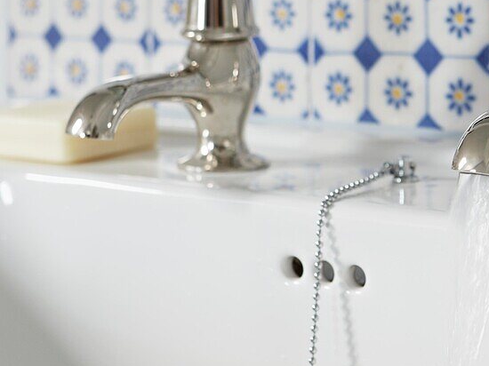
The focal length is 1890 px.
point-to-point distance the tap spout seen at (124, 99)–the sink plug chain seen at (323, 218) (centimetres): 10
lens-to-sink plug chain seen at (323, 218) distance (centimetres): 75
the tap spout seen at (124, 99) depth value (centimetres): 78
